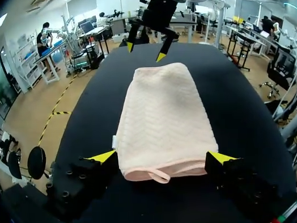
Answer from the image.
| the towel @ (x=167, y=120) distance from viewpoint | 10.6 inches. |
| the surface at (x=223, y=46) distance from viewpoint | 89.0 inches. |
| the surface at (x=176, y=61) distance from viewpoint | 18.9 inches. |
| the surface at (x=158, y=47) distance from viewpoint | 23.8 inches. |
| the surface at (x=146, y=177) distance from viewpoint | 7.5 inches. |
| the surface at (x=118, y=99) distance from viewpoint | 13.9 inches. |
